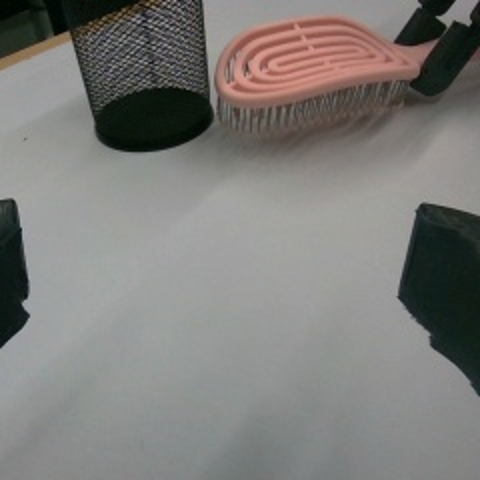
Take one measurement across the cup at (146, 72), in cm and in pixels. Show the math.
True size ~ 7.6 cm
Opposite edges: (83, 78), (207, 67)
Size in pixels = sqrt((207 - 83)**2 + (78 - 67)**2) = 124 px
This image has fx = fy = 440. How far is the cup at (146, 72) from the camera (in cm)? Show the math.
Distance = focal length * true size / size in pixels = 440 * 7.6 / 124 = 27.0 cm
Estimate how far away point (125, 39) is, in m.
0.234
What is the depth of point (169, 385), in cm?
15.4
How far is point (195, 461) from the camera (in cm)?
13.4
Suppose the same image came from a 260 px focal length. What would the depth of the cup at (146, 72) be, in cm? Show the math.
Distance = focal length * true size / size in pixels = 260 * 7.6 / 124 = 15.9 cm
